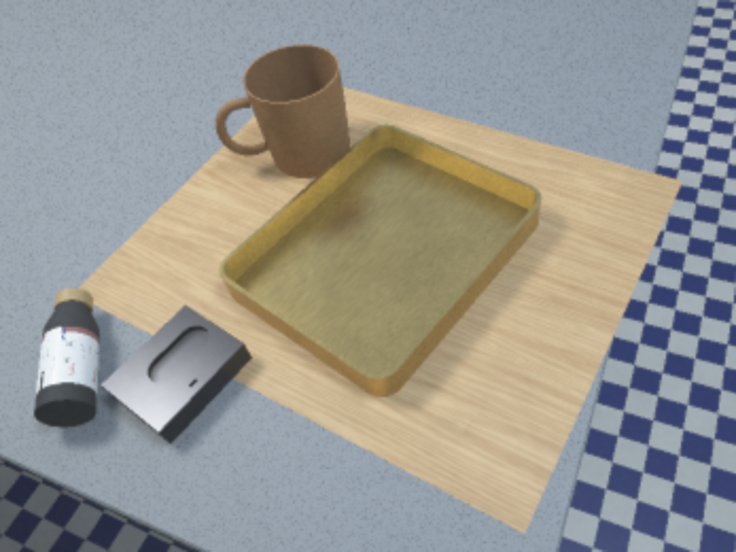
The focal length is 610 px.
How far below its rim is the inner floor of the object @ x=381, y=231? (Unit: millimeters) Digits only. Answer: 26
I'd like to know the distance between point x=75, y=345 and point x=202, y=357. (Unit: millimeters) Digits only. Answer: 102
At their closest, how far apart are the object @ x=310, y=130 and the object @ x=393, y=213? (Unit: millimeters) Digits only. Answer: 16
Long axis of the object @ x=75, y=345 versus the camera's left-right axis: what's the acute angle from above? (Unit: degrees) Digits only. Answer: 77
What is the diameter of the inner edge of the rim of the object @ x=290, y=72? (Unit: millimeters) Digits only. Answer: 88
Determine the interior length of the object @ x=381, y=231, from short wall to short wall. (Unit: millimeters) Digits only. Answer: 227
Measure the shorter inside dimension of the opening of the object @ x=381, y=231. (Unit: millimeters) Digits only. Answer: 184
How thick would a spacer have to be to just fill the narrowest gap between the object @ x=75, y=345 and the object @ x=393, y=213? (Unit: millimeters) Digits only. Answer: 110
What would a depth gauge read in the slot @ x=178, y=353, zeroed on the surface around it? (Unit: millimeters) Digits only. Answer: 6
